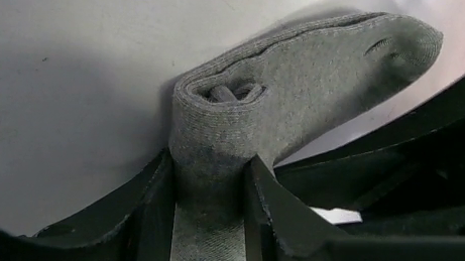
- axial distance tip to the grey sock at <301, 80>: 0.05 m.
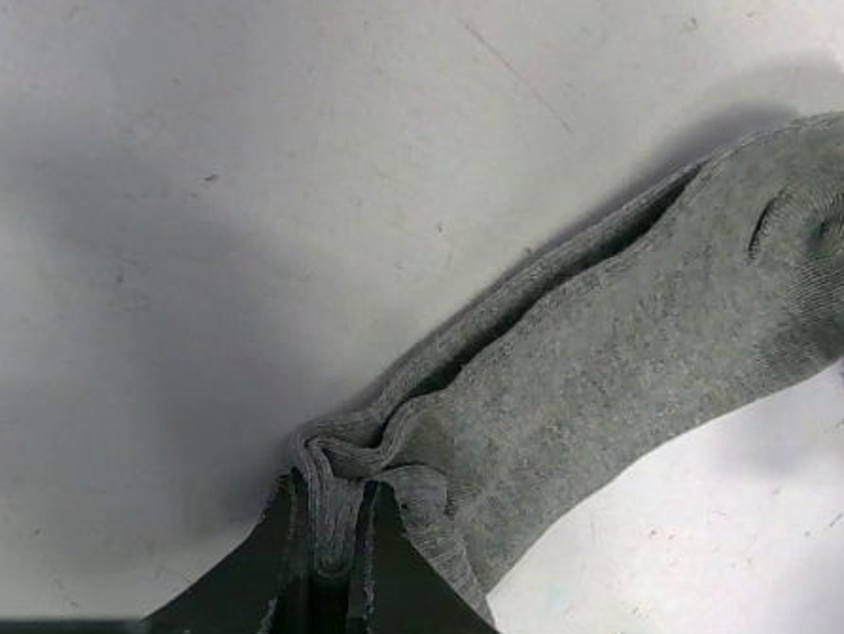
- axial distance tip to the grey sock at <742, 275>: 0.04 m.
